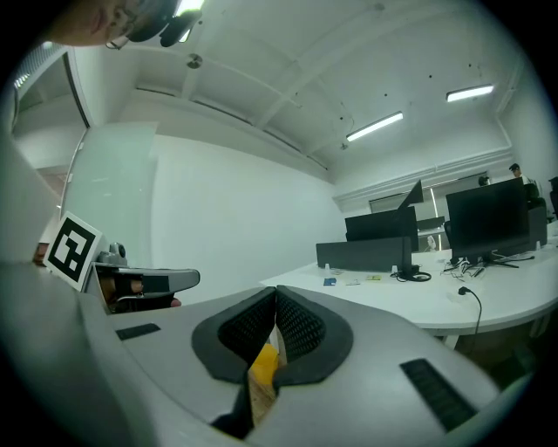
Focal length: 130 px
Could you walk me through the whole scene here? A fisheye view looks past a grey gripper with black ribbed fingers into a bright, white-walled office. On the right, a white desk holds black monitors, a dark divider and some loose cables, while on the left there is a square black-and-white marker beside another device. Part of a person's face shows at the top left, and strip lights hang from the ceiling.
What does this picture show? It shows a gripper's-eye view of a white office with a desk, black monitors and a person leaning in at the top left.
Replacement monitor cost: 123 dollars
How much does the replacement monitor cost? The replacement monitor costs 123 dollars.
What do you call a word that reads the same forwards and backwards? A palindrome
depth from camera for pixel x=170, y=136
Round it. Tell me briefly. Approximately 127 cm.
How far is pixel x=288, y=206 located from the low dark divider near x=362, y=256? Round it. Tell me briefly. About 166 cm, straight-line.
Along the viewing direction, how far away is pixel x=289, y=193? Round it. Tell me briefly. It's about 252 cm away.
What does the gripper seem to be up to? It seems to be holding something yellow between its black fingers, though the exact task isn't clear.
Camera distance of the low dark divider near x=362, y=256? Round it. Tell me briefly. The camera is 93 cm from the low dark divider near x=362, y=256.
